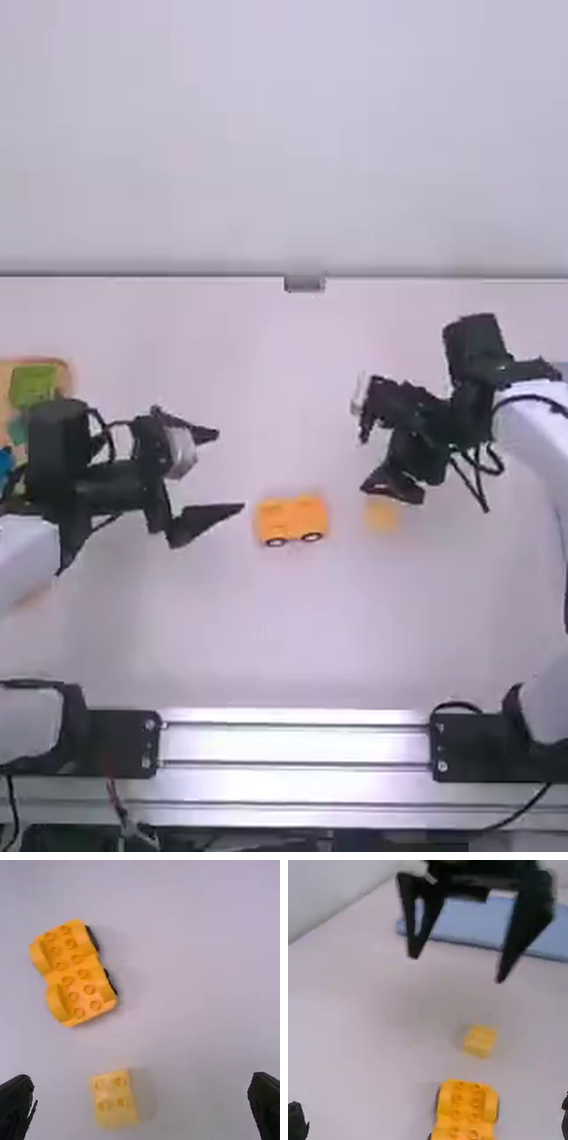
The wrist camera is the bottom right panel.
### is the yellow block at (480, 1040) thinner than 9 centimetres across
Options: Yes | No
Yes

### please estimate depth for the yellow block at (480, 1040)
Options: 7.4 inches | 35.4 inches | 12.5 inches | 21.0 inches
12.5 inches

